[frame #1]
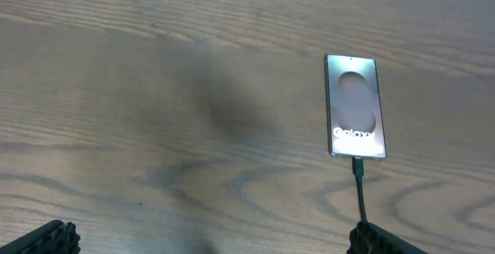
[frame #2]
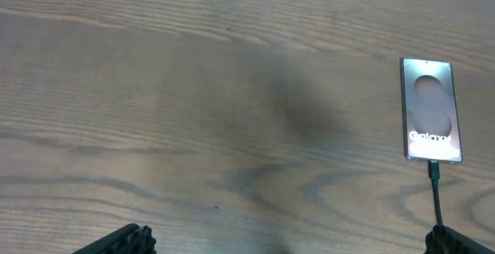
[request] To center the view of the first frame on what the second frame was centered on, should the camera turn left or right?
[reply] left
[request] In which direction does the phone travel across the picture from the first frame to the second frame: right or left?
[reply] right
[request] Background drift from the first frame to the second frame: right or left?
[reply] right
